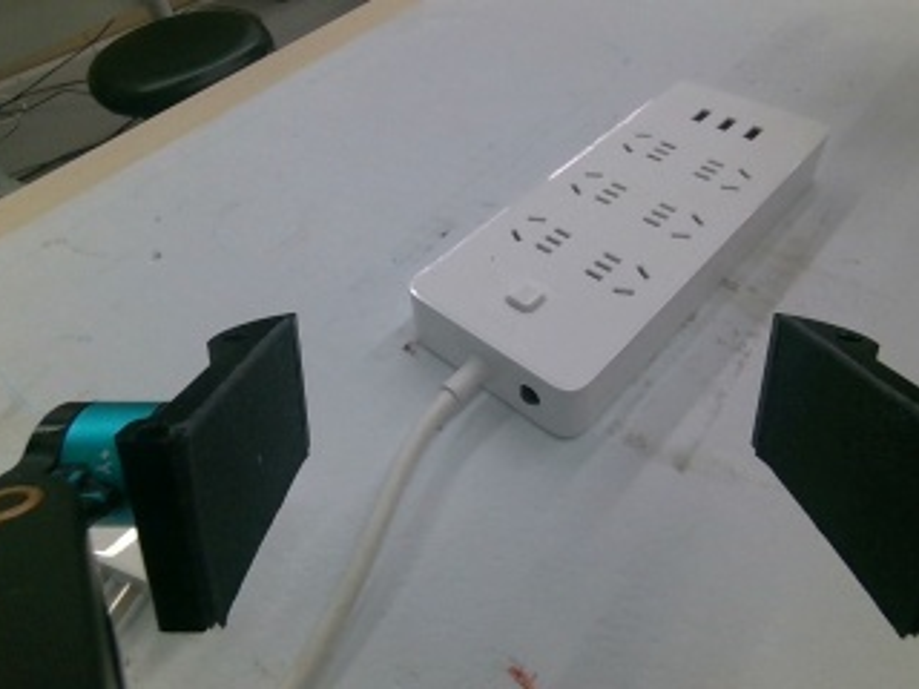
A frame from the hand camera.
Measure the width of the power strip near (x=558, y=297) from the image. I need it in cm. Roughly is fine. -> Around 9 cm, I'd say.
